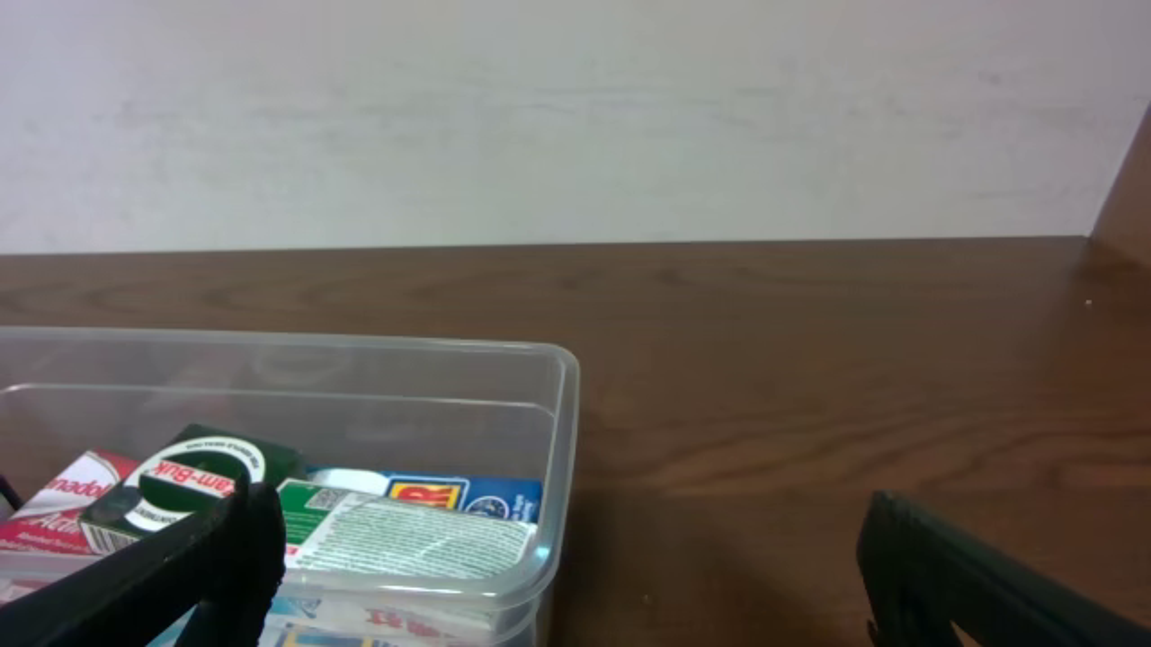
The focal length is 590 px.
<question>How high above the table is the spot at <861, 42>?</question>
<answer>193 mm.</answer>
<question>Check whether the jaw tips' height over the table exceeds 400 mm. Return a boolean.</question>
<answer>False.</answer>
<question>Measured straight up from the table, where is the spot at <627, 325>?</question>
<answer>0 mm.</answer>
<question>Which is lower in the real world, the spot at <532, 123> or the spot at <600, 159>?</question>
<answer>The spot at <600, 159>.</answer>
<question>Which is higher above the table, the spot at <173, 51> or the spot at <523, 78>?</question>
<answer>The spot at <173, 51>.</answer>
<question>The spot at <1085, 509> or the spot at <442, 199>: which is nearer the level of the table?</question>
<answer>The spot at <1085, 509>.</answer>
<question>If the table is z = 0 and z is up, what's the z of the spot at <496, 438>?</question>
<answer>38 mm.</answer>
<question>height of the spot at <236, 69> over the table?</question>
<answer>179 mm.</answer>
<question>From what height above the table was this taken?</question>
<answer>246 mm.</answer>
